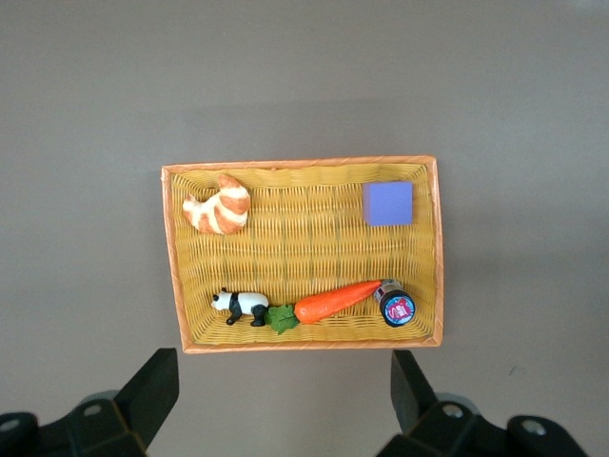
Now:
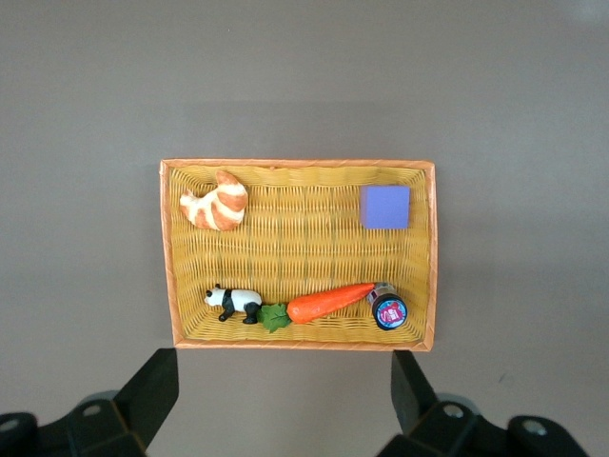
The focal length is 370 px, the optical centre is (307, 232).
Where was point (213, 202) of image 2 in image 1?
[216, 206]
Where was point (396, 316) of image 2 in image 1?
[404, 312]
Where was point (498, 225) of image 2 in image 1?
[502, 216]
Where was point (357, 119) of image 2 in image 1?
[356, 117]
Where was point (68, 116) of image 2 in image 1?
[68, 127]
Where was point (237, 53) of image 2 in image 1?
[233, 56]
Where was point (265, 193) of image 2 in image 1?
[268, 195]
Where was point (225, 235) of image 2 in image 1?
[230, 239]
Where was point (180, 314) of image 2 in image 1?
[187, 320]
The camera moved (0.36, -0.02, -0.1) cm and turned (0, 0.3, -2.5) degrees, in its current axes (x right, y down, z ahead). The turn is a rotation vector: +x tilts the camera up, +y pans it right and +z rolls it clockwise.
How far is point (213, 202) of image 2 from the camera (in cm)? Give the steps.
Match in image 1: (216, 206)
Lens distortion: small
With the camera's turn undone = (216, 206) rotated by (0, -0.3, 2.5) degrees = (215, 202)
Shift in x = 215 - 213 = 2 px, too small to triangulate
Depth by eye ≈ 54.7 cm
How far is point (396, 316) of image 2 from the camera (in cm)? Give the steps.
Match in image 1: (404, 312)
Lens distortion: small
With the camera's turn undone = (404, 312) rotated by (0, -0.3, 2.5) degrees = (398, 316)
Shift in x = 398 - 396 = 2 px, too small to triangulate
Depth by eye ≈ 52.1 cm
